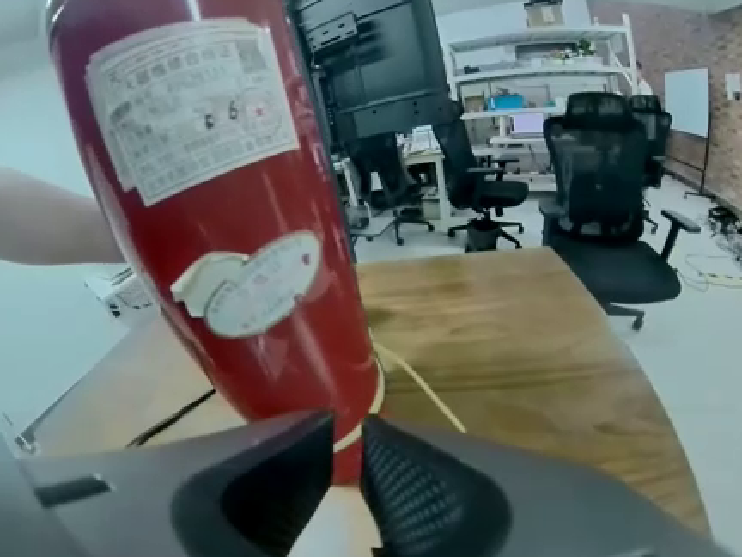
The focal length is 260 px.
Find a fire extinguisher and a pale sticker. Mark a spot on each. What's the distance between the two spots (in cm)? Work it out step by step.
Fire extinguisher: pixel (181, 74), depth ~ 6.5 cm
Pale sticker: pixel (237, 294), depth ~ 10.4 cm
Gap in the image plane ~ 7.6 cm
Depth gap = 10.4 - 6.5 = 3.9 cm
Straight-line distance = sqrt(gap in the image plane**2 + depth gap**2) = sqrt(7.6**2 + 3.9**2) = 8.5 cm
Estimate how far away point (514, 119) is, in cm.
210.2
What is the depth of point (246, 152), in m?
0.088
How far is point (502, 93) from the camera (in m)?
2.233
